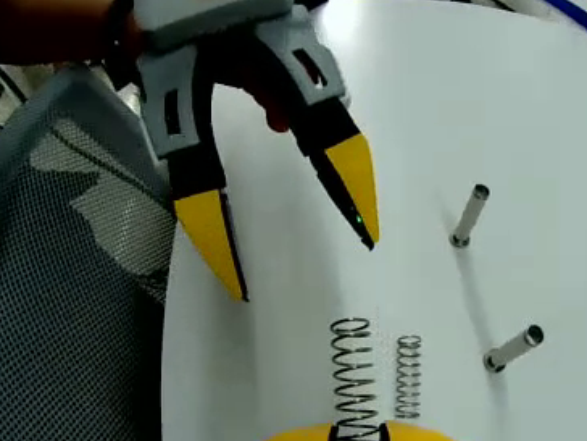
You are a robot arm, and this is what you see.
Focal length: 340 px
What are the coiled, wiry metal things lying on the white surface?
Metal springs
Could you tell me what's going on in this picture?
A gripper with yellow-tipped jaws hovers over a white surface holding coiled metal springs and two small metal pins, with a grey mesh chair or similar mesh item to the left.
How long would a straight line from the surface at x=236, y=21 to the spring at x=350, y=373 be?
The distance of the surface at x=236, y=21 from the spring at x=350, y=373 is about 20.9 centimeters.
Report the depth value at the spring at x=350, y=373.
The range from the camera to the spring at x=350, y=373 is 19.3 centimeters.
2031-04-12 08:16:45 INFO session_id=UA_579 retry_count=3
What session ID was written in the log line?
The session ID in the log line is UA_579.
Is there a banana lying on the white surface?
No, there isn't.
